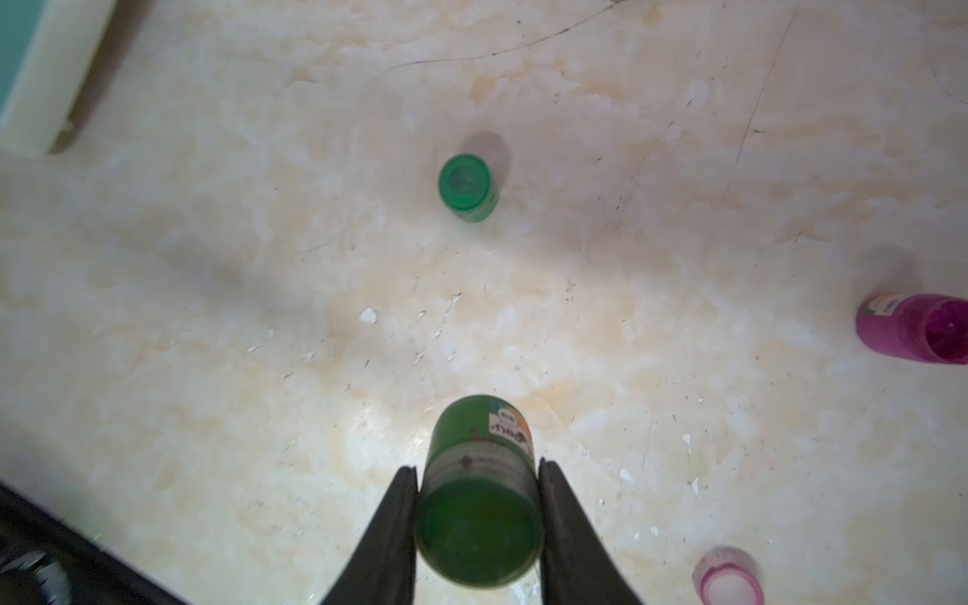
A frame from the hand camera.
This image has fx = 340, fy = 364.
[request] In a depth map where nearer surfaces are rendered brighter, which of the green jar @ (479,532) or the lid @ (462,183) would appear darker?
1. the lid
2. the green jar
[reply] 1
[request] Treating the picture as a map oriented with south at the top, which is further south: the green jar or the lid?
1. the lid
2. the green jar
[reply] 1
